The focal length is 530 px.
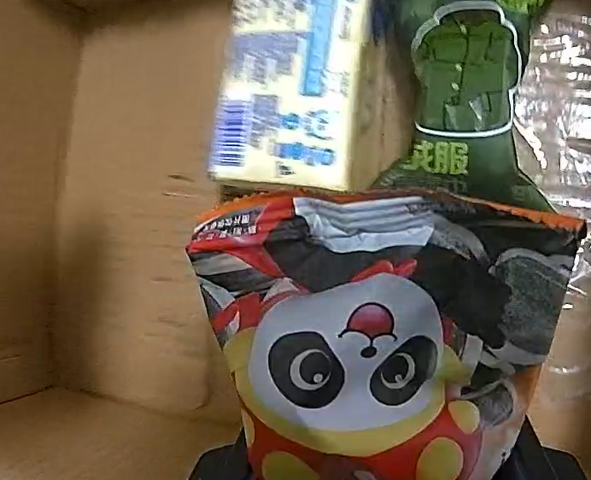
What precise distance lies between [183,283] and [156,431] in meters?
0.08

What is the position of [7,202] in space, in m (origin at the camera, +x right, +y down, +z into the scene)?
(-0.164, -0.022, 0.266)

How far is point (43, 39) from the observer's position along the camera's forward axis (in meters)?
0.27

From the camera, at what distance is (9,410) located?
0.26 m

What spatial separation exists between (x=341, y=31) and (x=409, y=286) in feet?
0.46

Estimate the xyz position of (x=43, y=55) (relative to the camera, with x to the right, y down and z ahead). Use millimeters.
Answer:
(-153, -109, 276)

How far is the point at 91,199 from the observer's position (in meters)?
0.29

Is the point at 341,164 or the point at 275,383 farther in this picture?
the point at 341,164

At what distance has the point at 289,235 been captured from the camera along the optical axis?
0.09 meters

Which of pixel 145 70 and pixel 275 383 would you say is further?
pixel 145 70

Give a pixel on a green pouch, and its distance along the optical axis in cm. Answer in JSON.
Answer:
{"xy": [463, 73], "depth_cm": 17.2}

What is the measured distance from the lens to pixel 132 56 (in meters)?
0.28

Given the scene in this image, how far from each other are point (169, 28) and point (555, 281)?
0.26 m

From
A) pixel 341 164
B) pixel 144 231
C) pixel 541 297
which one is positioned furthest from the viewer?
pixel 144 231

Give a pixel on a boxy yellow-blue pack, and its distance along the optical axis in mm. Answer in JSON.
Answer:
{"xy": [292, 90], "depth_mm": 197}

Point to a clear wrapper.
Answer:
(569, 100)

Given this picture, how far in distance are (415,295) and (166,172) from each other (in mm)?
211

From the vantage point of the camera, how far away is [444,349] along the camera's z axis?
7.9 cm

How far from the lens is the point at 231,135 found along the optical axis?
208 mm

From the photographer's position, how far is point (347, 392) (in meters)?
0.08
